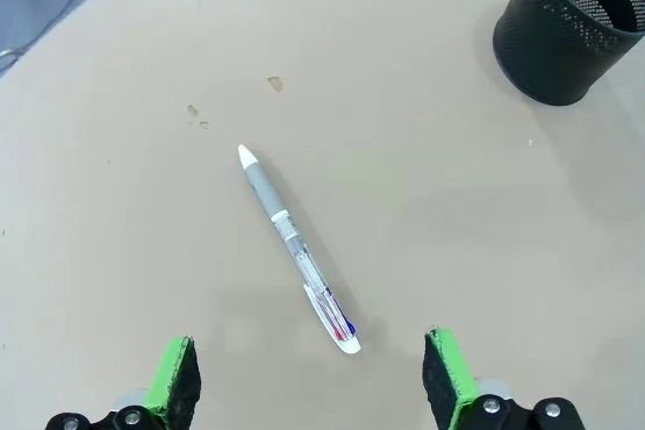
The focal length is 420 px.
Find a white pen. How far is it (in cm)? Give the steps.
Position in the image: (299, 251)
Opposite edges: (238, 149), (354, 353)
Apparent span = √((354 - 238)² + (353 - 149)²) = 235 px
Real span ≈ 13.9 cm
Depth = focal length × real span / apparent span = 420 × 13.9 / 235 = 24.8 cm
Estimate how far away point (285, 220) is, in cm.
24.4
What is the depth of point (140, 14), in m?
0.288
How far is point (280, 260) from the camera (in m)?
0.251
